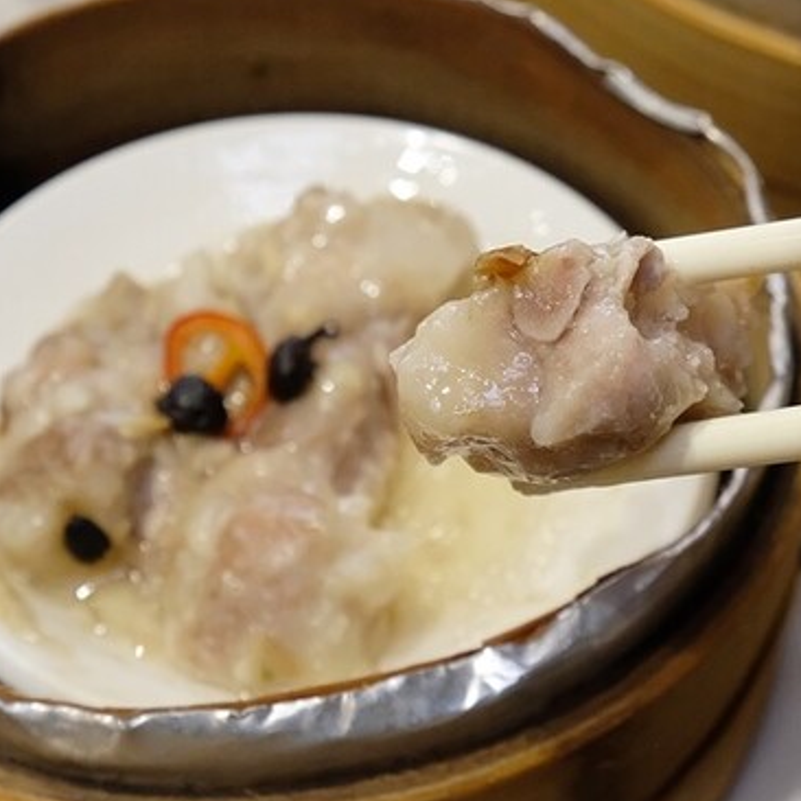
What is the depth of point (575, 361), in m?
0.25
